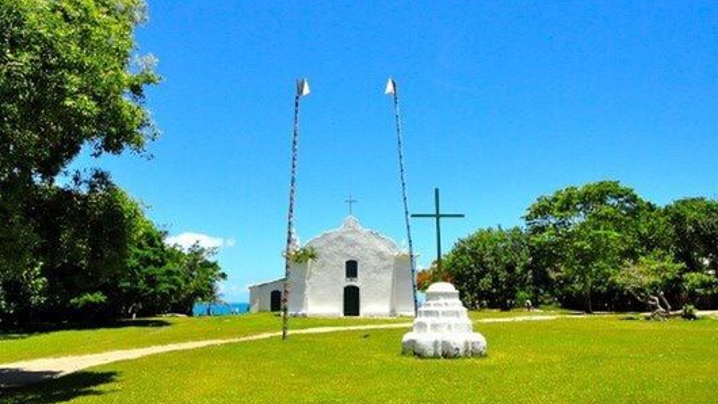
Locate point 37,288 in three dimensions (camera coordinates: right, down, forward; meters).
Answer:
(-19.07, 5.10, 38.92)

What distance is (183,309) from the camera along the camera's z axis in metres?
63.8

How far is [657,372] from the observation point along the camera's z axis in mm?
16528

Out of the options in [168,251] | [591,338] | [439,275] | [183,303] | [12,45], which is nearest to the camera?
[12,45]

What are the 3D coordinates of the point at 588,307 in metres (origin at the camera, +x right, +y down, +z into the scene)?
(20.75, 9.48, 59.35)

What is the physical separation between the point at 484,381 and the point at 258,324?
2645 cm

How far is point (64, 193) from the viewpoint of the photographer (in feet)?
56.1

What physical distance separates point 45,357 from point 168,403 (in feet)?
42.7

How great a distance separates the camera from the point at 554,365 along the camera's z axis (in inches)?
710

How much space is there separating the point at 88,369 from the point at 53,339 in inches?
604

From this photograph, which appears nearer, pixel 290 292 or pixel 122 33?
pixel 122 33

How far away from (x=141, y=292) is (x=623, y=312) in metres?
40.7

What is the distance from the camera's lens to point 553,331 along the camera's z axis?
101ft

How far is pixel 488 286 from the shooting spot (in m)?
68.7

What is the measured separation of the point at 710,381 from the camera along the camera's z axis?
14.9 metres

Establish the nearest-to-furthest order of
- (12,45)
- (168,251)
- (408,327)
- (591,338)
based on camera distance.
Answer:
1. (12,45)
2. (591,338)
3. (408,327)
4. (168,251)

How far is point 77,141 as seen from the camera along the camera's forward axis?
1591 centimetres

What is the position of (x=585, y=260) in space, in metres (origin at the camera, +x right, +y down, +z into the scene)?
(17.97, 4.66, 51.94)

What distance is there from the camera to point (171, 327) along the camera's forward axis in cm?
3992

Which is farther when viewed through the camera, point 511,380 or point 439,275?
point 439,275

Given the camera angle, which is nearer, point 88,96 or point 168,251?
point 88,96

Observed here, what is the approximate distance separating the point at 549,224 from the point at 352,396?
161 feet

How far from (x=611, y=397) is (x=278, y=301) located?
5423cm
